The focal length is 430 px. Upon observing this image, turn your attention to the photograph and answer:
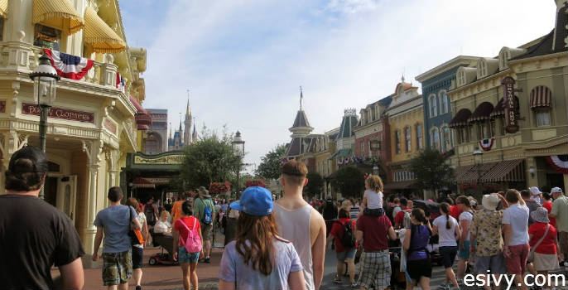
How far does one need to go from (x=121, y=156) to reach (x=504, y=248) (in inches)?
665

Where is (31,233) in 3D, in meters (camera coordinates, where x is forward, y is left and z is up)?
(2.53, 1.48, -0.52)

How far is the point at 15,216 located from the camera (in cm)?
253

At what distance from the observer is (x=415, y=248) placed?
21.2ft

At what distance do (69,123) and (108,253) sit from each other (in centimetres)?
637

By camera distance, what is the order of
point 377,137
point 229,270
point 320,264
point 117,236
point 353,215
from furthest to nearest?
point 377,137
point 353,215
point 117,236
point 320,264
point 229,270

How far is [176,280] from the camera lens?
9.54 metres

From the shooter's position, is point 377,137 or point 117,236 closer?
point 117,236

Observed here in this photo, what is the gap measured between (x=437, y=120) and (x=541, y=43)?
9.66 meters

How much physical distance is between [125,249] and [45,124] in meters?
3.00

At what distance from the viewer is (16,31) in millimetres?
10984

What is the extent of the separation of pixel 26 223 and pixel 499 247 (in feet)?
23.0

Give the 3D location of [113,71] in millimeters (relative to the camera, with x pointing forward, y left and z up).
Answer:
(12469, 4920, 2109)

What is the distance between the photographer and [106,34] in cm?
1300

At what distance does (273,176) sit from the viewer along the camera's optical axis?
72125mm

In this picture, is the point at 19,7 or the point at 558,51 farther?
the point at 558,51

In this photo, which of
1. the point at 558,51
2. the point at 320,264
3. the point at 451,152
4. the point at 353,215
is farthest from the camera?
the point at 451,152

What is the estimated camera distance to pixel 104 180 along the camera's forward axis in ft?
48.9

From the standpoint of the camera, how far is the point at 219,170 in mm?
27406

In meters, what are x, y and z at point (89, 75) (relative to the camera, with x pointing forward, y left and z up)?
(12.29, 5.51, 1.96)

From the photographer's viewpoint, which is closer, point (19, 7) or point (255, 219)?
point (255, 219)

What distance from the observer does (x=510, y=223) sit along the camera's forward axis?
6934mm

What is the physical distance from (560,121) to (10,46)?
937 inches
